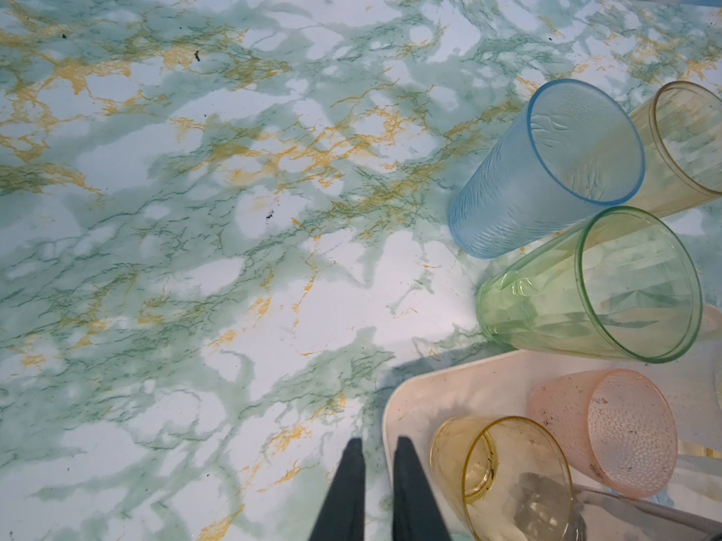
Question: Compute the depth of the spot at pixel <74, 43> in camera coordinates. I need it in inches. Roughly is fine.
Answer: 12

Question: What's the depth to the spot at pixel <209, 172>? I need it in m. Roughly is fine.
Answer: 0.31

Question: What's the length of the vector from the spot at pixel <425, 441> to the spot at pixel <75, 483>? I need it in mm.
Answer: 237

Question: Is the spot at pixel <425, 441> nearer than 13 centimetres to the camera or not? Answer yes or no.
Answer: No

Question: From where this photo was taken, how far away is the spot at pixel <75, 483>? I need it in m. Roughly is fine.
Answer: 0.25

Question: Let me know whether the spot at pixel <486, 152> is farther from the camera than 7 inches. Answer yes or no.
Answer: Yes

